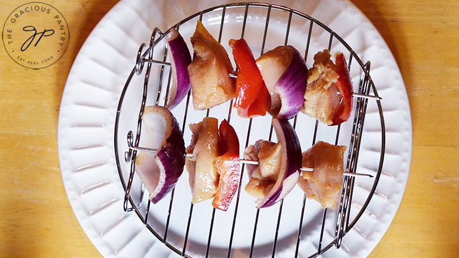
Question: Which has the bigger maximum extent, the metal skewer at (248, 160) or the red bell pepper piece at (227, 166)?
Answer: The metal skewer.

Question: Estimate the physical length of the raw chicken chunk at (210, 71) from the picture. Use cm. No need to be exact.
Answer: 6 centimeters.

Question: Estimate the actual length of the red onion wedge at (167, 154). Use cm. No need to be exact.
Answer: 7 centimeters.

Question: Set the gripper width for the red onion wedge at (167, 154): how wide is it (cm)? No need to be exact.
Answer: 3 centimeters.

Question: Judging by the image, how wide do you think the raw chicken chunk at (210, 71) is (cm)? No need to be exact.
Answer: 3 centimeters.

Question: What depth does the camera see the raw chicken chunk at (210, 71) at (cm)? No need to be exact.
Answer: 37 centimeters.

